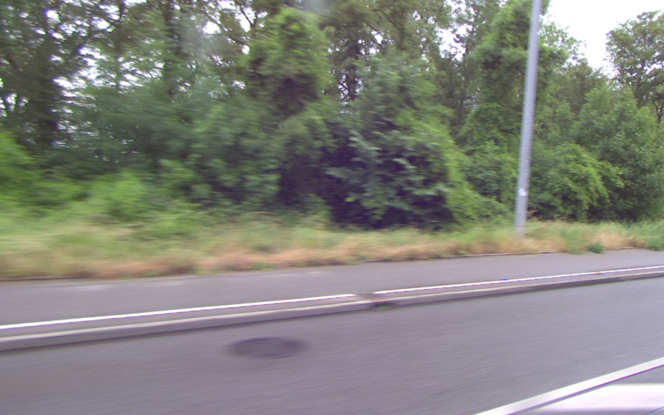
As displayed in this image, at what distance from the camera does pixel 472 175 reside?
20584 mm

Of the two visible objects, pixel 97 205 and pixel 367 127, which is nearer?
pixel 97 205

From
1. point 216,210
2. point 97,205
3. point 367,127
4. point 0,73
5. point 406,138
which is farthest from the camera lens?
point 0,73

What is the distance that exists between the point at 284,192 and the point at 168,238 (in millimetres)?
5462

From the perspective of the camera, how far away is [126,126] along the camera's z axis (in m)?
15.5

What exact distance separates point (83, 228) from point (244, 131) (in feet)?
19.4

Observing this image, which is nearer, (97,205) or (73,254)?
(73,254)

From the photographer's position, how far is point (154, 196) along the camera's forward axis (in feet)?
40.2

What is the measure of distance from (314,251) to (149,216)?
4182 mm

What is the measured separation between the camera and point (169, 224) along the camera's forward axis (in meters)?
11.0

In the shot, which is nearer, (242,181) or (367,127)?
(242,181)

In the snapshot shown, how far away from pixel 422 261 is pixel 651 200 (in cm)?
1936

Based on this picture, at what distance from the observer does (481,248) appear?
12808 mm

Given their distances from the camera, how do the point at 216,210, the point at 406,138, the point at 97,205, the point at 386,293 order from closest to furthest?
the point at 386,293, the point at 97,205, the point at 216,210, the point at 406,138

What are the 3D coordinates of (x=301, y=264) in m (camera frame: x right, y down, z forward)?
(-0.62, 1.12, 9.66)

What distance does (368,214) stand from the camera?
16.6m

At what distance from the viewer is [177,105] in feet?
47.3

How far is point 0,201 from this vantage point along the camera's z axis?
11.3 m

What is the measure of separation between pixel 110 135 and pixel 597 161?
2101cm

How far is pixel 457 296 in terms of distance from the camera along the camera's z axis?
8.00m

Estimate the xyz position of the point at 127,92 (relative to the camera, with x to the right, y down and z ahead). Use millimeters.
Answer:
(-5331, -2872, 12613)

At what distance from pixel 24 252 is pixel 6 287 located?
1679mm

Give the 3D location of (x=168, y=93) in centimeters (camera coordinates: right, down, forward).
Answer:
(-509, -339, 1501)
